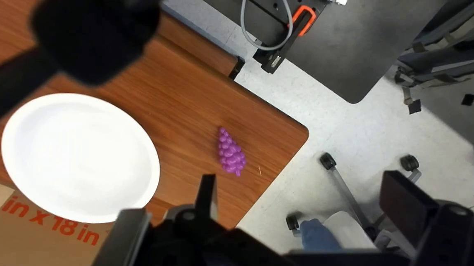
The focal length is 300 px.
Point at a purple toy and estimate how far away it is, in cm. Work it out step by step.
Pixel: (231, 154)
Opposite edges: (228, 133), (234, 174)
Size in pixels = √((234 - 228)² + (174 - 133)²) = 41 px
Real size ≈ 6.7 cm
Distance from the camera = focal length · real size / size in pixels = 300 · 6.7 / 41 = 49.0 cm
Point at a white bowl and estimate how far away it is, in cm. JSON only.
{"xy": [79, 158], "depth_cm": 48.6}
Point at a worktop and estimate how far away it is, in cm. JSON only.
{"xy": [182, 94], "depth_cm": 45.9}
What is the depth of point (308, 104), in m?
1.332
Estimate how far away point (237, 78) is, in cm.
126.1
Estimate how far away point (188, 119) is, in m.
0.479
